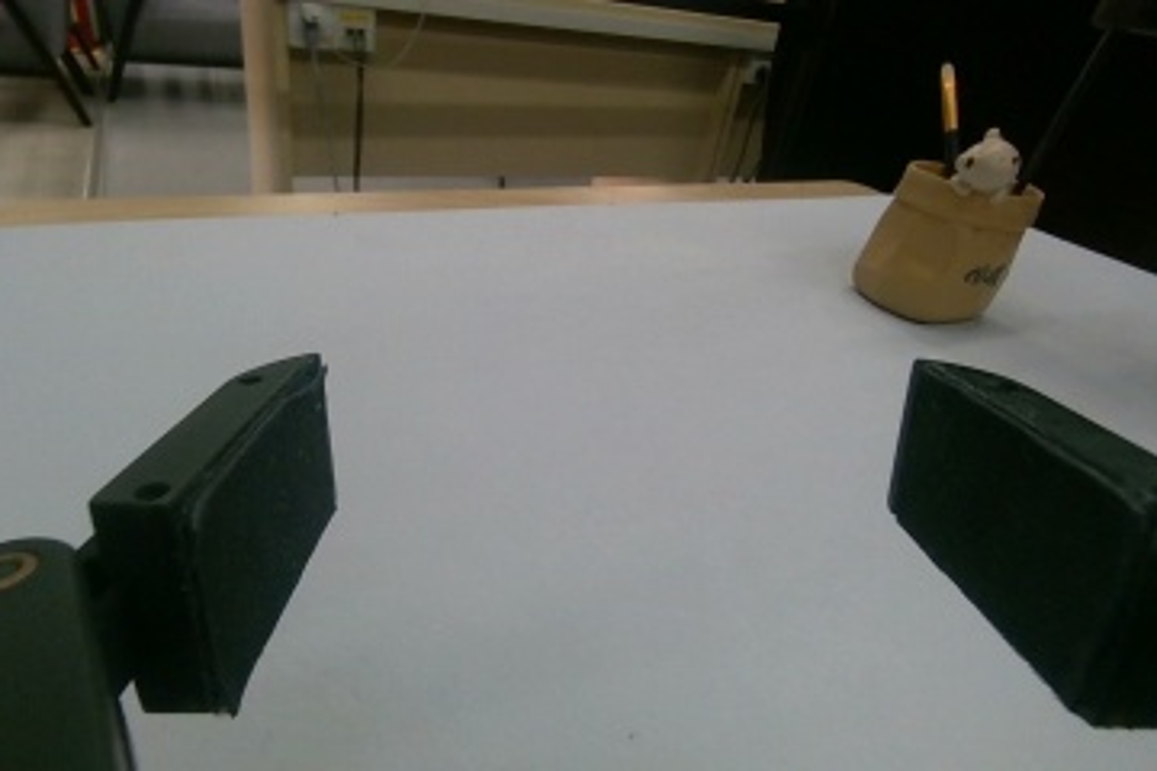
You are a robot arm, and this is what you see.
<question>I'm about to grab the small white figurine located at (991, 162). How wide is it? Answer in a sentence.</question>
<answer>The real width of the small white figurine located at (991, 162) is roughly 3.0 cm.</answer>
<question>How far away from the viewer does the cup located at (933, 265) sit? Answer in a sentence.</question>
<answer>The camera is separated from the cup located at (933, 265) by 38.1 cm.</answer>
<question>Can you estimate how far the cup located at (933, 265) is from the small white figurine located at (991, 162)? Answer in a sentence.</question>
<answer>As the crow flies, the small white figurine located at (991, 162) to the cup located at (933, 265) is 5.8 cm.</answer>
